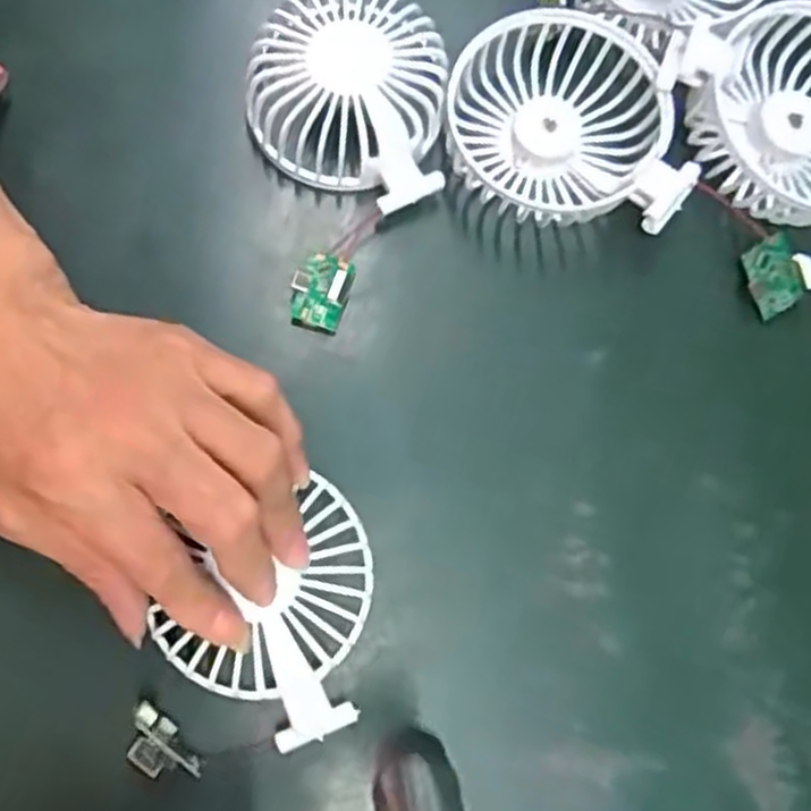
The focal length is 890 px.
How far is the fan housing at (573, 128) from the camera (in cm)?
37.7
